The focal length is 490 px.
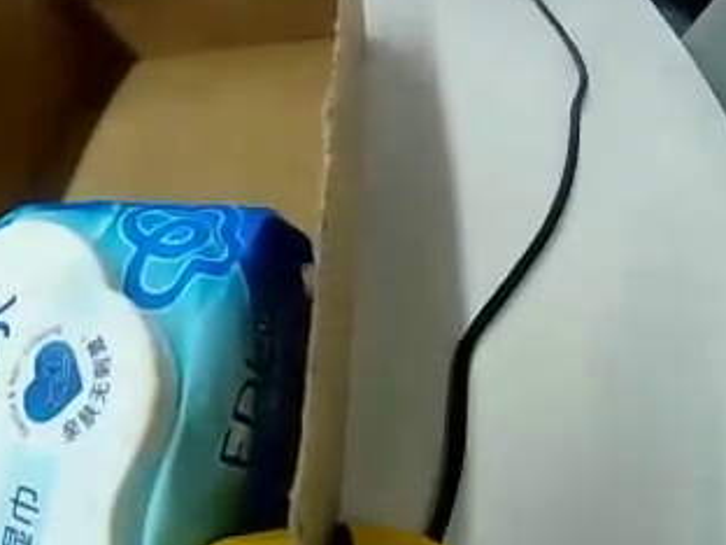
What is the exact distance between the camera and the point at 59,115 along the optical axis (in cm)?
19.1

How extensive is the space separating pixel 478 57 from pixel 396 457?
0.594 ft

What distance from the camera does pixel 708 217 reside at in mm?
162

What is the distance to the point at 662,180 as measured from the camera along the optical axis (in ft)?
0.566

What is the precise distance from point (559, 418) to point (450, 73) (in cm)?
15.2

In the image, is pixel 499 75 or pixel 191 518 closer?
pixel 191 518

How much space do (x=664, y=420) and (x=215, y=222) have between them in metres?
0.138

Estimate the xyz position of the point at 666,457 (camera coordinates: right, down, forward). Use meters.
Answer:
(0.092, 0.052, 0.119)

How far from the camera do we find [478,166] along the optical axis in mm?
177

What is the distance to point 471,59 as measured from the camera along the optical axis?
0.697ft

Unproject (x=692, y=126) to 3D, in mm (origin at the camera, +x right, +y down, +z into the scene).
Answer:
(159, -72, 190)

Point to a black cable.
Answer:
[545,231]

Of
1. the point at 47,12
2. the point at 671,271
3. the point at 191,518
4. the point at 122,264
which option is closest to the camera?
the point at 191,518

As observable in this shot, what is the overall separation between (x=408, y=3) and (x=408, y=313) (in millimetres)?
187

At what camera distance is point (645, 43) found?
22.6cm

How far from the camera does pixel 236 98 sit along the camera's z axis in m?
0.202

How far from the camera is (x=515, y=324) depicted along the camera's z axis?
14.4 centimetres

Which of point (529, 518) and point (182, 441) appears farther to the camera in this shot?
point (529, 518)
